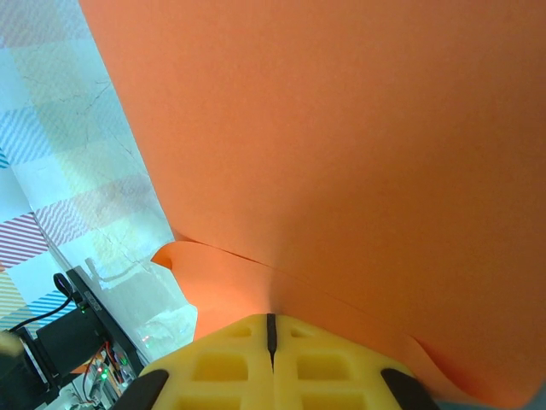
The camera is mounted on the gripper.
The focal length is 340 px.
Input: Compare the point at (286, 236) with the point at (144, 360): which one is closer to the camera? Answer in a sentence.
Output: In this photo, of the point at (286, 236) and the point at (144, 360), the one closer to the camera is the point at (286, 236).
Input: Compare the point at (121, 321) with the point at (80, 90): which one is closer to the camera? Answer in a sentence.
Output: In this photo, of the point at (121, 321) and the point at (80, 90), the one closer to the camera is the point at (80, 90).
Input: Compare the point at (361, 258) with the point at (65, 46): which one is closer to the camera? Answer in a sentence.
Output: In this photo, of the point at (361, 258) and the point at (65, 46), the one closer to the camera is the point at (361, 258).
